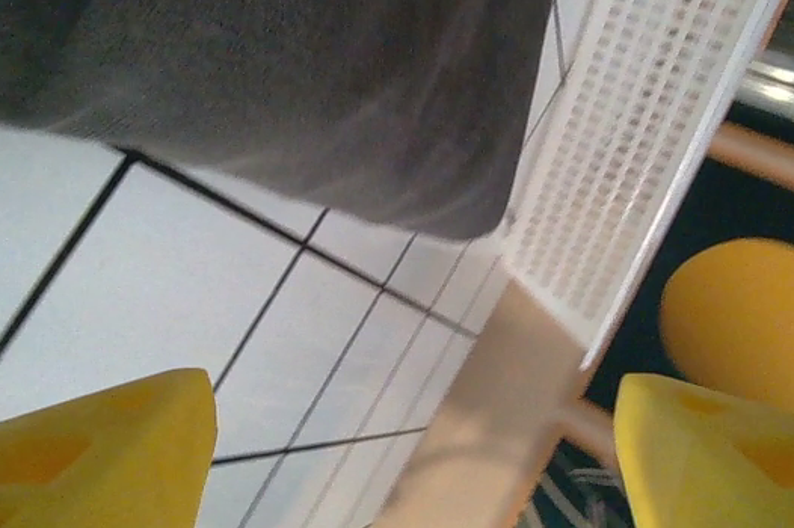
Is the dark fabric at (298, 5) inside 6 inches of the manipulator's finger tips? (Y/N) Y
